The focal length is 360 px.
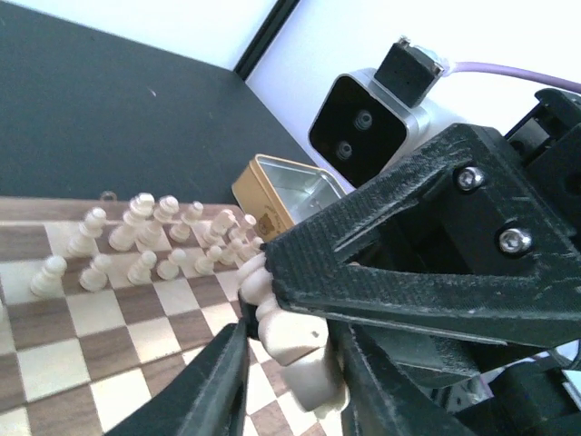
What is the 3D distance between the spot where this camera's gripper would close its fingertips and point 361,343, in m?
0.02

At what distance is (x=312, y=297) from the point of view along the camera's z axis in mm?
75

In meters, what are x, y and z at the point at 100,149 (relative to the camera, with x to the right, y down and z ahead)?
(-0.201, -0.074, 0.371)

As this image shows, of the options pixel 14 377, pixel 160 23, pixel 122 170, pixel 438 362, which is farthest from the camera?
pixel 160 23

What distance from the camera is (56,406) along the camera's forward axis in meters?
0.19

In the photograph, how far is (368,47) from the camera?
27.86 inches

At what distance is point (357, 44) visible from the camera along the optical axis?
2.351ft

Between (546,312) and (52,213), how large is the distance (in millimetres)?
297

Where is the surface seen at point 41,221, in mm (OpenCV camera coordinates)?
(-178, 1, 250)

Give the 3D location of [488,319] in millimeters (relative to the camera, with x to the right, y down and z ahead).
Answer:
(44, 22, 80)

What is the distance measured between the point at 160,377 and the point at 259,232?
0.23 meters

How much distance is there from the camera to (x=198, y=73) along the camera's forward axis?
674 millimetres

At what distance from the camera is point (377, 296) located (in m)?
0.08

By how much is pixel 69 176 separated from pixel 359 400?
0.34m

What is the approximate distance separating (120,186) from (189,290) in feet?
0.46

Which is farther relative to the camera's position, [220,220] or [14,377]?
[220,220]

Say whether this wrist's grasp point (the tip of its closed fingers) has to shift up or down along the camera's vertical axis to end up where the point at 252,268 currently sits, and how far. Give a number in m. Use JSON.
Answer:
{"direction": "up", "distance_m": 0.022}

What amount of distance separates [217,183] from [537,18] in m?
0.57

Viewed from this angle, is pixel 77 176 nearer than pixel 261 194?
Yes

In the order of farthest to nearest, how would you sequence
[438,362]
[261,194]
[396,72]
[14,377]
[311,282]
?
[261,194]
[14,377]
[396,72]
[438,362]
[311,282]

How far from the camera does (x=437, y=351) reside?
0.363 ft

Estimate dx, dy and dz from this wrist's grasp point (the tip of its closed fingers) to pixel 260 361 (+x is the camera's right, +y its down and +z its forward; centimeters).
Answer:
(-2.7, 8.2, 19.4)

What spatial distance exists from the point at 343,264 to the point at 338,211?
1.5cm

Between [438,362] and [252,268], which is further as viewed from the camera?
[438,362]

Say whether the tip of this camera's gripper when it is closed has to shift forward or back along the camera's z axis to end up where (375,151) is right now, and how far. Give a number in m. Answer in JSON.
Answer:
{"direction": "forward", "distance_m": 0.064}

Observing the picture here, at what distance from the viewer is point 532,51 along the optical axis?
22.62 inches

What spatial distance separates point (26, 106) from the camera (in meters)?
0.35
